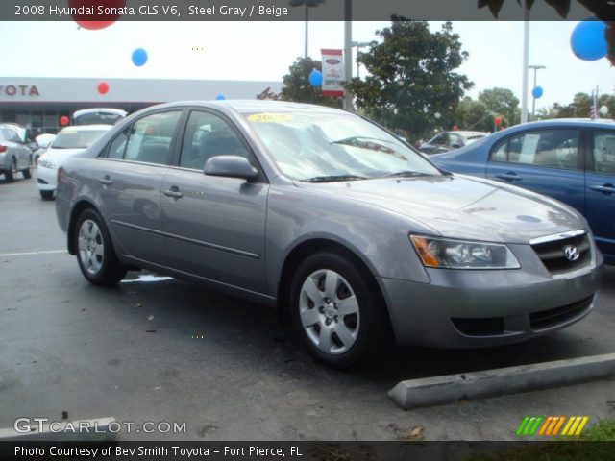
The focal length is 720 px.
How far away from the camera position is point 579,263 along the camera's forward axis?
4.24 m

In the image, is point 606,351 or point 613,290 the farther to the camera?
point 613,290

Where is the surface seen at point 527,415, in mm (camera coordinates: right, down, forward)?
(1096, 924, 3586)

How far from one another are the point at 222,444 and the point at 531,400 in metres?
1.64

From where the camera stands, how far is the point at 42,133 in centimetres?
4881

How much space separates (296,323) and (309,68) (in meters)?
24.1

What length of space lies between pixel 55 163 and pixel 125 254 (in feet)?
29.3

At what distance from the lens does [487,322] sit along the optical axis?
12.5 feet

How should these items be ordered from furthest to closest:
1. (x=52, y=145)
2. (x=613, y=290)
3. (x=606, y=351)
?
1. (x=52, y=145)
2. (x=613, y=290)
3. (x=606, y=351)

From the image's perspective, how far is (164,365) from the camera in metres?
4.33

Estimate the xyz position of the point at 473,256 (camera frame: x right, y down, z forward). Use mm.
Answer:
(867, 138, 3758)

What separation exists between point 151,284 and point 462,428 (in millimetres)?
3781

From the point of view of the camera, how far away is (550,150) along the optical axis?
6.64 meters

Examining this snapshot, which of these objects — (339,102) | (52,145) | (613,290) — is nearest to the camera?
(613,290)

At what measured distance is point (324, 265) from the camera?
411cm

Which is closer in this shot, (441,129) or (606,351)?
(606,351)

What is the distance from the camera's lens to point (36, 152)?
28875mm

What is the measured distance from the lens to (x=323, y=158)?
16.0 feet

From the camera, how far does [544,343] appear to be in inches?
185

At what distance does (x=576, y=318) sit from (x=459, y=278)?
98 centimetres

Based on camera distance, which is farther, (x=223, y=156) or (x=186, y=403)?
(x=223, y=156)

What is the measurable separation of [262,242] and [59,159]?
34.9 ft

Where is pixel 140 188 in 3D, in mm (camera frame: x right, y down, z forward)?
(-1280, -321, 5512)
